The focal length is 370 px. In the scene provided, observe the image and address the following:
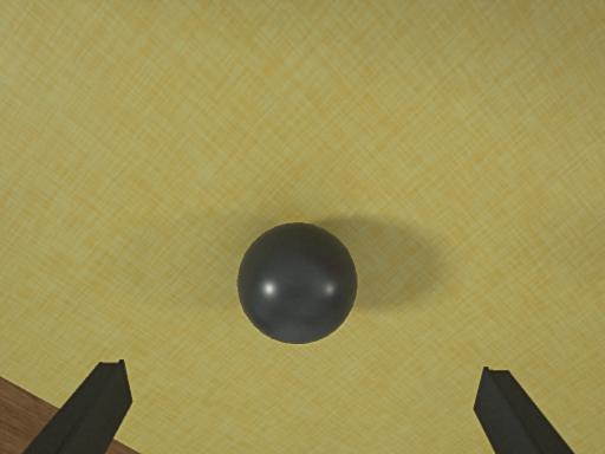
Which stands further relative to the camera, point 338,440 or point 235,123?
point 338,440

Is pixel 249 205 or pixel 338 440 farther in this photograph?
pixel 338 440

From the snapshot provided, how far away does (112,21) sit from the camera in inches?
8.08

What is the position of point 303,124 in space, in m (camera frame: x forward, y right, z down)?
(0.230, 0.000, -0.064)

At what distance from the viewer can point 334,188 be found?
0.25 m

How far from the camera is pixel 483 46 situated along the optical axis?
21.8 cm

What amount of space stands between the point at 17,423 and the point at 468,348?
1806mm

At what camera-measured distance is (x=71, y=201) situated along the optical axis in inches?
9.53

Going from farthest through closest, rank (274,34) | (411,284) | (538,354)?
1. (538,354)
2. (411,284)
3. (274,34)

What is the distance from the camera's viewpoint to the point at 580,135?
239 millimetres

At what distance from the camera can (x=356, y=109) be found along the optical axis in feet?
0.75

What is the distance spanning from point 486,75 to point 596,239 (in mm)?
150

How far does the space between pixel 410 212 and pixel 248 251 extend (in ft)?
0.38

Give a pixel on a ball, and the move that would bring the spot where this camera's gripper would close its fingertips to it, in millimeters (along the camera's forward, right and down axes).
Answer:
[297, 283], offset (100, -3, -10)

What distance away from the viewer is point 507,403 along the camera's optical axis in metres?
0.08

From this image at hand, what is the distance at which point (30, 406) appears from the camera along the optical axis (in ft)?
4.60

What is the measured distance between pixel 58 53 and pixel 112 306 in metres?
0.17

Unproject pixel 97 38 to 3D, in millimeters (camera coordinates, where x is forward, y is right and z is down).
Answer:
(208, -115, -106)
